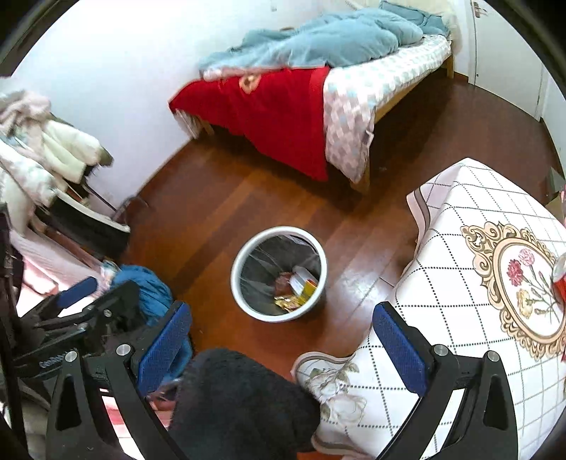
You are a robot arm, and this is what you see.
How much distance lies between the surface at x=175, y=165 and the surface at x=162, y=193, point to point? Around 29.0 cm.
Which is more close to camera, the surface at x=365, y=75 or the surface at x=162, y=193? The surface at x=365, y=75.
Depth difference? the surface at x=175, y=165 vs. the surface at x=307, y=349. Around 89.4 cm.
From where this photo was taken, how far away is the surface at x=431, y=277? Around 25.3 cm.
What's the camera's distance to the surface at x=275, y=128? Around 82.1 cm.
Find the distance between the surface at x=243, y=207 and the camera. Around 105.5 cm.
